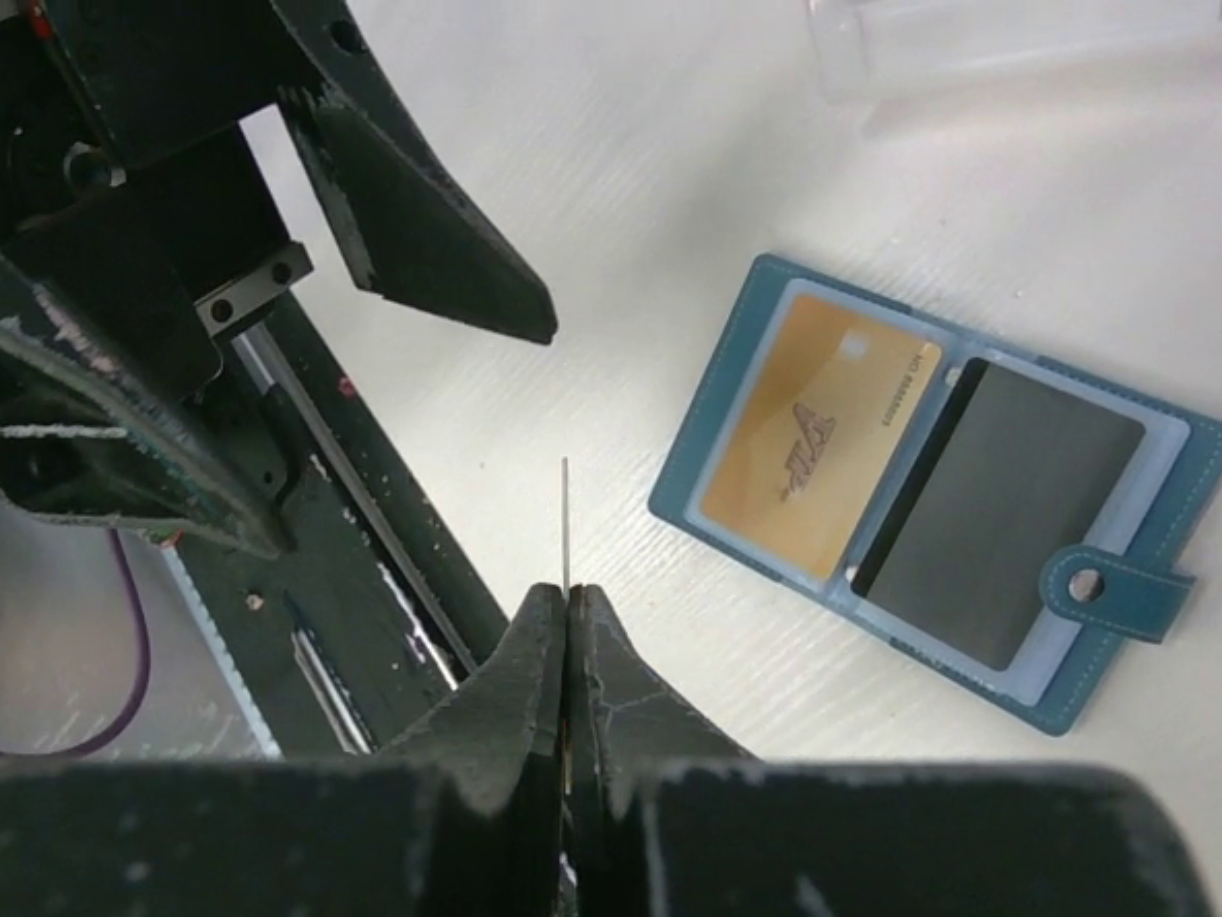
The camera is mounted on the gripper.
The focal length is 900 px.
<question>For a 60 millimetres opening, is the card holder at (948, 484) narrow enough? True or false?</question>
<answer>False.</answer>
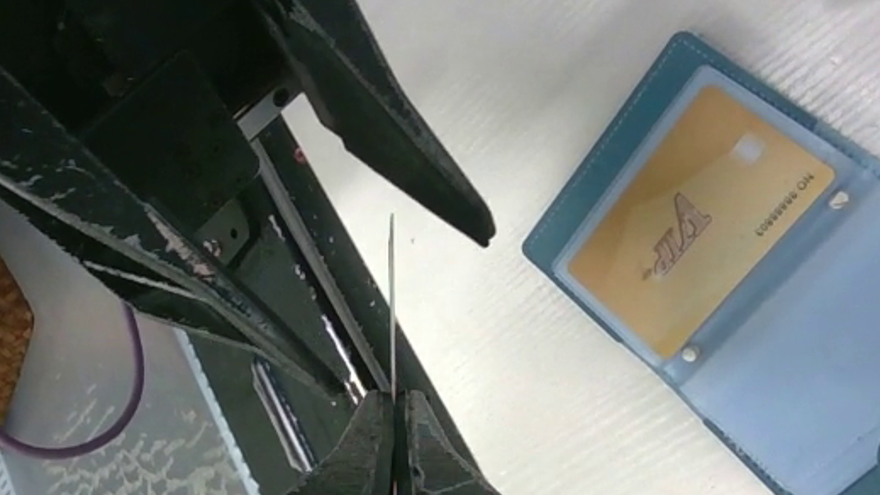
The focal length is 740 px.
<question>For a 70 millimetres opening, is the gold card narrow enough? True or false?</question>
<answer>True.</answer>
